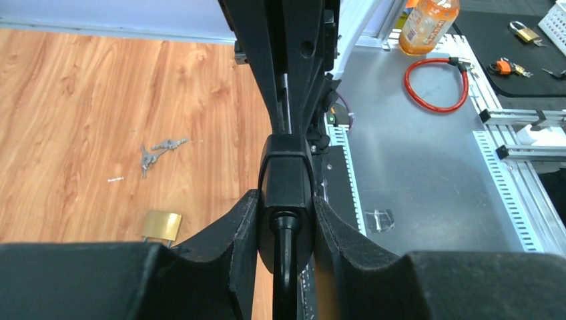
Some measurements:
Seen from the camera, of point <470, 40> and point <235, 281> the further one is point <470, 40>.
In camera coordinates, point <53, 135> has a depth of 547 mm.
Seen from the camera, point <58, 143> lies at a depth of 540 mm.
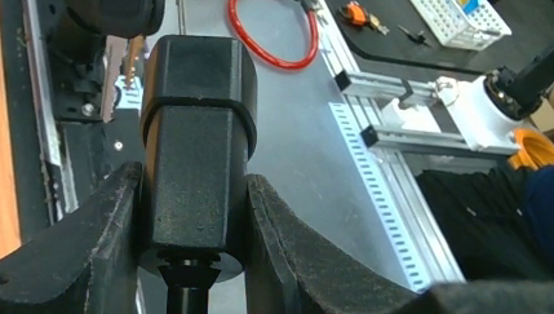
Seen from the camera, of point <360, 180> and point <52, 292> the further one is point <360, 180>.
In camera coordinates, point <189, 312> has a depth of 110 mm.
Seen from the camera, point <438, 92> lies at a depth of 1083 mm.
